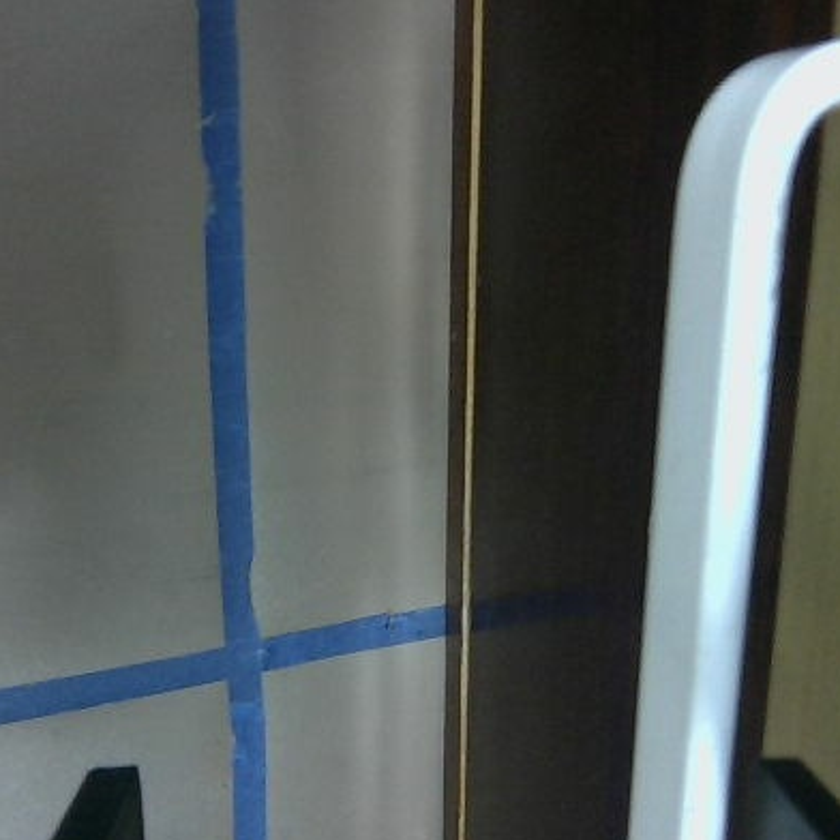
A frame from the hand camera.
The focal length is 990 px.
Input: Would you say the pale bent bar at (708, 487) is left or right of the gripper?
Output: Right.
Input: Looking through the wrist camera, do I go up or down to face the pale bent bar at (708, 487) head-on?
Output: Up.
